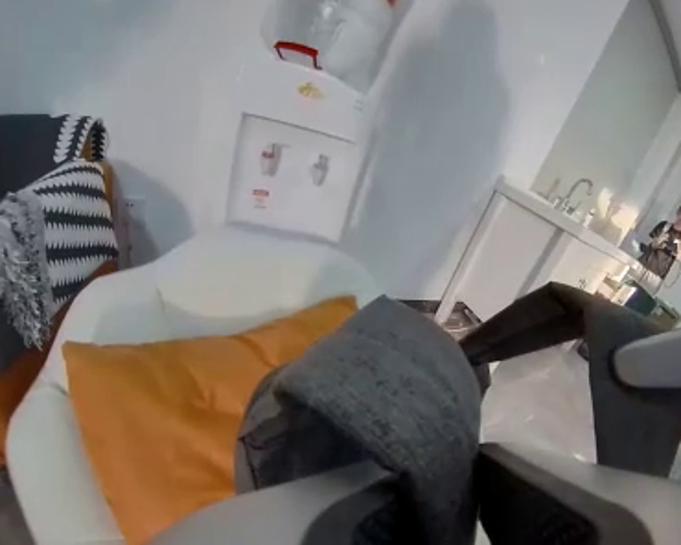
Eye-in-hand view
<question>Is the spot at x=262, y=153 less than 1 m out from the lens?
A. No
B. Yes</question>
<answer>B. Yes</answer>
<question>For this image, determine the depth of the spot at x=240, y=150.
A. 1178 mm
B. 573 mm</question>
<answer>B. 573 mm</answer>
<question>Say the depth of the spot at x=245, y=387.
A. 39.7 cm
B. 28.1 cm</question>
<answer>A. 39.7 cm</answer>
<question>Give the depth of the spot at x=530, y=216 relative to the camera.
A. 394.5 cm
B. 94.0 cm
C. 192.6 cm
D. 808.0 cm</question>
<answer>B. 94.0 cm</answer>
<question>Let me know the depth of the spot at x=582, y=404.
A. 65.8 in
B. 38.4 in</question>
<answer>B. 38.4 in</answer>
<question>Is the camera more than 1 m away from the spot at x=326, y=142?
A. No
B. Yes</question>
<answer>A. No</answer>
